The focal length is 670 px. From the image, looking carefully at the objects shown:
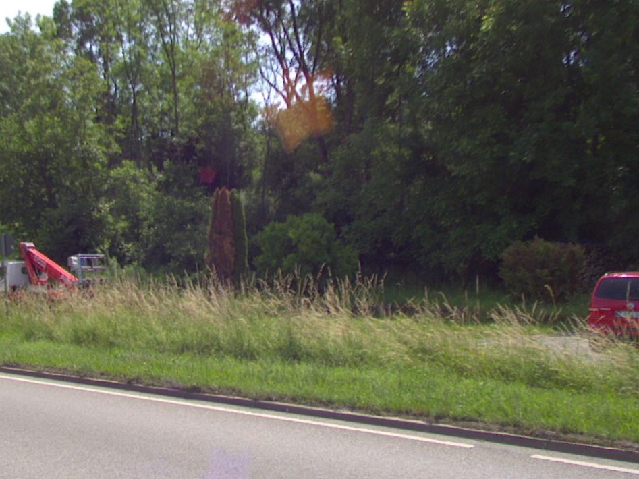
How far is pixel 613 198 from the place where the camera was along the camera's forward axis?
1122 inches

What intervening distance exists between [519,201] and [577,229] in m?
2.57

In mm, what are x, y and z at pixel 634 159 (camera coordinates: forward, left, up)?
(27119, -11015, 2740)

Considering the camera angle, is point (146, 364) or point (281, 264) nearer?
point (146, 364)

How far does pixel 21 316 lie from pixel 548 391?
40.9 ft

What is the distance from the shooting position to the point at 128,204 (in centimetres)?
4017

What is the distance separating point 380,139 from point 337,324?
2006 cm

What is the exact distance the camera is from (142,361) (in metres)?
9.47

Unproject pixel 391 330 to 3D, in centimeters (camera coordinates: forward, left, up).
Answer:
(1048, -102, -133)

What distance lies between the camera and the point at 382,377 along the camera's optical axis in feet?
27.0

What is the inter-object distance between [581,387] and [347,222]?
28.3 m

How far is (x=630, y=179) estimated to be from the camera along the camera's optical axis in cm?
2794

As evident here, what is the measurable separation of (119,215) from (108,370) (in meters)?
40.4

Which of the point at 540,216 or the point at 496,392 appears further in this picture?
the point at 540,216

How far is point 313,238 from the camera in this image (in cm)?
2526

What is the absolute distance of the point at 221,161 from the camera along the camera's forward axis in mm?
51621

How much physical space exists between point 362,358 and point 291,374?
1.45 meters

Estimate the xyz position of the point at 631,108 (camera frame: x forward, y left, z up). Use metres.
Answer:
(26.02, -10.44, 4.31)

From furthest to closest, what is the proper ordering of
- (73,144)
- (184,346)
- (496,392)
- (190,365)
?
(73,144) → (184,346) → (190,365) → (496,392)

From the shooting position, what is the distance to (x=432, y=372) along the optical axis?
26.9ft

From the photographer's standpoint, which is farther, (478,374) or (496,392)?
(478,374)

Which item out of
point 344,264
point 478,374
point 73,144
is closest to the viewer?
point 478,374

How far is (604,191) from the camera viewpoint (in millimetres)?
26864
